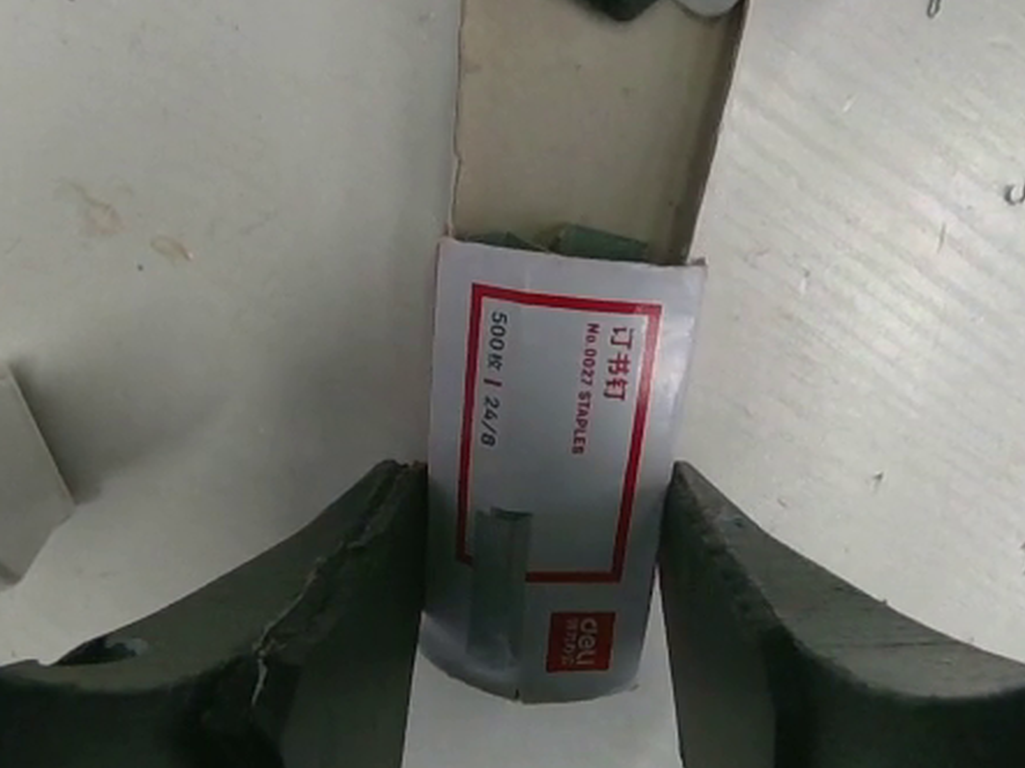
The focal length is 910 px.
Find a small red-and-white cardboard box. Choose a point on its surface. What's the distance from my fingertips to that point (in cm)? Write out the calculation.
Where the fingertips would meet: pixel (540, 482), depth ≈ 14.9 cm
Small red-and-white cardboard box: pixel (588, 114), depth ≈ 12.2 cm
Ahead = object depth − fingertip depth = 12.2 − 14.9 = -2.7 cm
Right of the fingertips ≈ 0.6 cm
Down from the fingertips ≈ -5.3 cm
Total distance = √(ahead² + right² + down²) = √((-2.7)² + 0.6² + (-5.3)²) = 6.0 cm
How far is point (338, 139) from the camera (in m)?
0.14
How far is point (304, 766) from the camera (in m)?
0.08
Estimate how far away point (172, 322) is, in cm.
14.9
